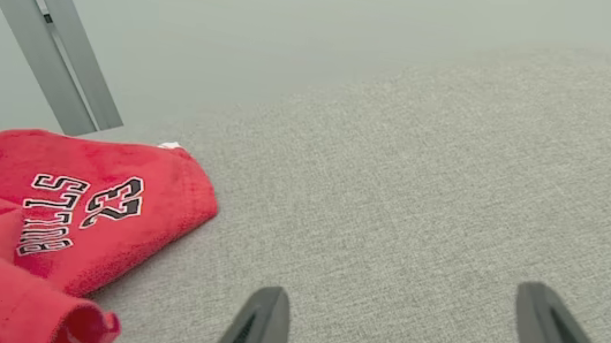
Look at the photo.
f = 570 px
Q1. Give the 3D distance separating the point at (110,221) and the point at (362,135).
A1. My estimate is 16.9 centimeters.

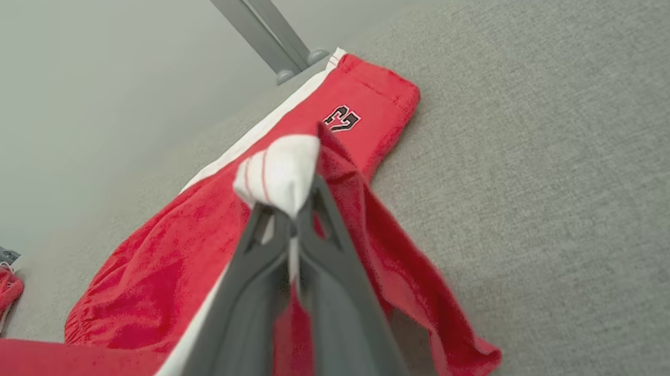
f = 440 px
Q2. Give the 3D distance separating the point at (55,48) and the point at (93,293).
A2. My estimate is 58.9 centimeters.

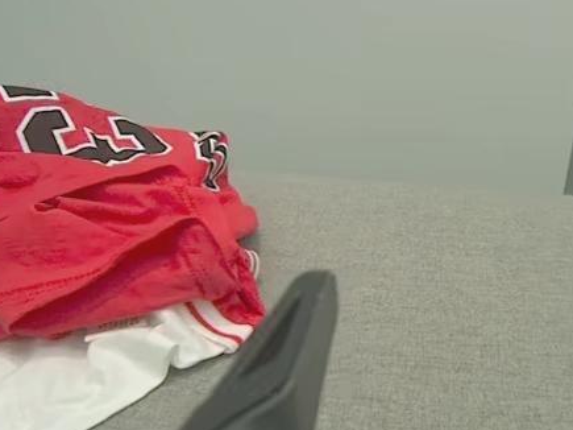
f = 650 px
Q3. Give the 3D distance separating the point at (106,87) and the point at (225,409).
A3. My estimate is 82.5 centimeters.

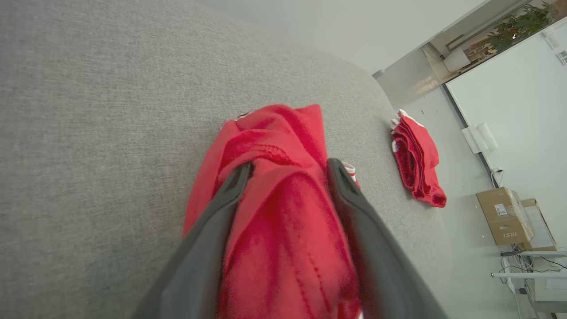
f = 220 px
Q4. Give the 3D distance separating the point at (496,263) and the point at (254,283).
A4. My estimate is 251.8 centimeters.

